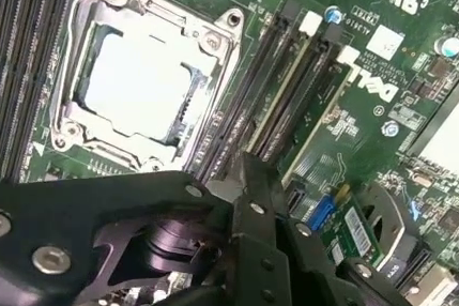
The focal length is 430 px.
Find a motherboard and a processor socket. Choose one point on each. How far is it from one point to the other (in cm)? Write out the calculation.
Motherboard: pixel (395, 76), depth: about 20.0 cm
Processor socket: pixel (148, 67), depth: about 19.7 cm
Offset in the image plane: about 11.7 cm
Depth offset = 20.0 - 19.7 = 0.3 cm
Distance = sqrt(offset in the image plane^2 + depth offset^2) = sqrt(11.7^2 + 0.3^2) = 11.7 cm
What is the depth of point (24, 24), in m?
0.20
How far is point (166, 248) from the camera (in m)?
0.12
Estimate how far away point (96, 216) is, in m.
0.09
